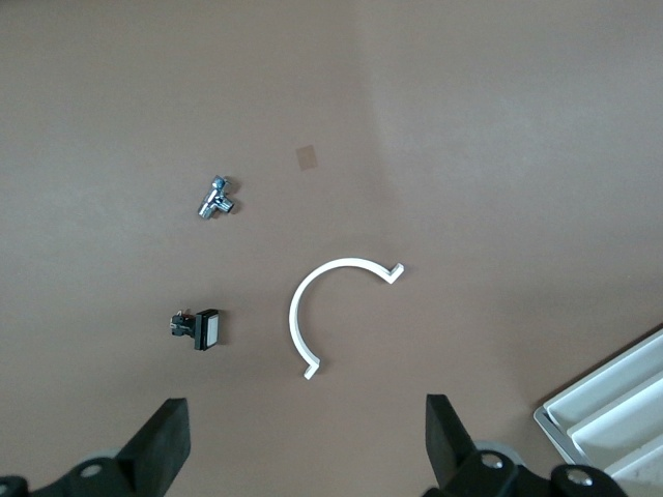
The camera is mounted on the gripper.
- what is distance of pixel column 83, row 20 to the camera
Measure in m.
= 0.529
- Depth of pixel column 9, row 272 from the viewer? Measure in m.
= 0.566
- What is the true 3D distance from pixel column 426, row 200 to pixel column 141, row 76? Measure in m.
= 0.414
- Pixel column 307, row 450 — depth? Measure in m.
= 0.571
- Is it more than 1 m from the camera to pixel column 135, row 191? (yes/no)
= no
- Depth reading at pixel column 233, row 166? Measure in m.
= 0.538
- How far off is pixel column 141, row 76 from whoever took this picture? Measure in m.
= 0.532
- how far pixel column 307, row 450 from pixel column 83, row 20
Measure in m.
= 0.663
